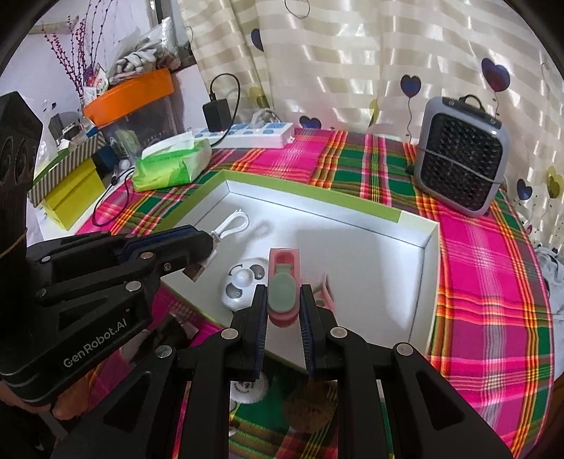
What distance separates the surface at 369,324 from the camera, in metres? roughly 0.141 metres
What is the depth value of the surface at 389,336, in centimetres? roughly 13.2 centimetres
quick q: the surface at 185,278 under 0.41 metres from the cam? yes
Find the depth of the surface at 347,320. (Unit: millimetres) roughly 147 millimetres
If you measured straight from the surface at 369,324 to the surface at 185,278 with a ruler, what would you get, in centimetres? roughly 16.5 centimetres
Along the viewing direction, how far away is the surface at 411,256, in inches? roughly 6.8 inches
